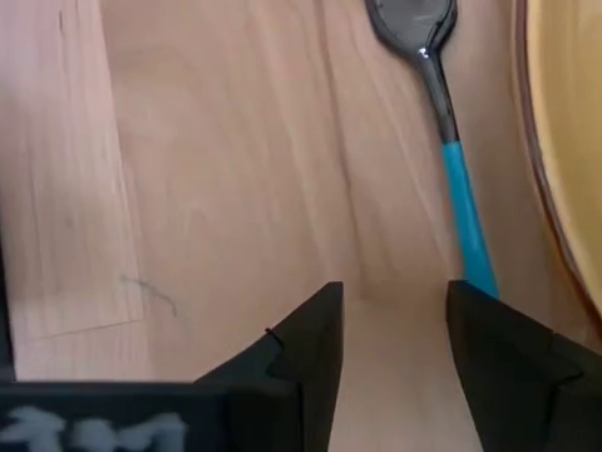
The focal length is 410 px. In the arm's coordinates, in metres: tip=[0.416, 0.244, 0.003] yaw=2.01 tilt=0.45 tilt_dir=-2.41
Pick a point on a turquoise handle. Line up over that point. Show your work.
Turquoise handle: at (480, 276)
Spot straight below the gripper: (396, 294)
Offset right in the image ≈ 0.023 m
Offset up in the image ≈ 0.006 m
Image right, in the arm's axes = (cos(yaw), sin(yaw)) = (cos(2.01), sin(2.01)) = (-0.425, 0.905)
Image up, in the arm's axes = (-sin(yaw), cos(yaw)) = (-0.905, -0.425)
Move = offset right × image right + offset up × image up = 0.023 × (-0.425, 0.905) + 0.006 × (-0.905, -0.425) = (-0.015, 0.018) m
New position = tip + move = (0.416, 0.244) + (-0.015, 0.018) = (0.401, 0.262) m
Distance to move = √((-0.015)² + 0.018²) = 0.023 m
Lined up to begin with (within 0.02 m)? 0.023 ≥ 0.02, so no
